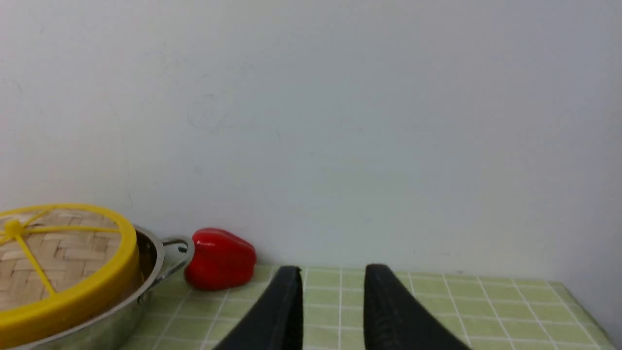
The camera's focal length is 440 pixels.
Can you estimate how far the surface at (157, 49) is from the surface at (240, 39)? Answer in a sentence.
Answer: In the real scene, the surface at (240, 39) and the surface at (157, 49) are separated by 10.4 cm, point to point.
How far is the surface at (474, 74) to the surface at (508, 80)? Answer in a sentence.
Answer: The real-world distance between the surface at (474, 74) and the surface at (508, 80) is approximately 4.2 cm.
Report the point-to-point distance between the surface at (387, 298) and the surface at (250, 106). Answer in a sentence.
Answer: Between the surface at (387, 298) and the surface at (250, 106), the distance is 49.7 cm.
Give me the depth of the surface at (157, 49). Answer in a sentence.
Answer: The surface at (157, 49) is at a depth of 54.5 cm.
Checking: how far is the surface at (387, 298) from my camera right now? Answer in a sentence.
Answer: The camera is separated from the surface at (387, 298) by 9.4 cm.
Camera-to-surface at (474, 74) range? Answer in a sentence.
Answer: The distance between the lens and the surface at (474, 74) is 53.5 cm.
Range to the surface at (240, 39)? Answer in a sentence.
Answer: From the lens, the surface at (240, 39) is about 53.6 cm away.
